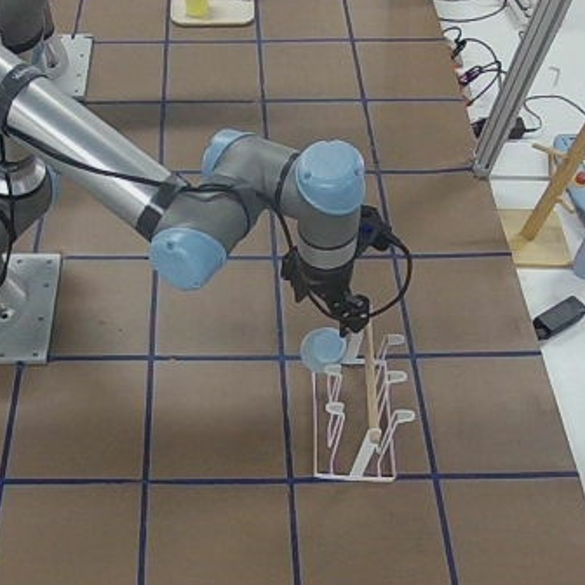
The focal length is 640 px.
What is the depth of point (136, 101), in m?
1.534
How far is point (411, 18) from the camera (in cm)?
169.8
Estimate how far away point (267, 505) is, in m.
1.038
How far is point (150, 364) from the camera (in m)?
1.174
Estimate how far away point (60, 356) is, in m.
1.184
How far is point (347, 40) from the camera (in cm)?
165.0
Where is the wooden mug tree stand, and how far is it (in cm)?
(544, 234), 139.9 cm
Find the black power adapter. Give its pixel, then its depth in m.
(558, 317), 1.285 m
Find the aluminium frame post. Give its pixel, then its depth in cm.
(547, 18), 110.6 cm
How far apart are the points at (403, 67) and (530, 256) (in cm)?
60.0
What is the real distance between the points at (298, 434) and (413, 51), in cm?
113.0
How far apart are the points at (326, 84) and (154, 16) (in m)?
0.519
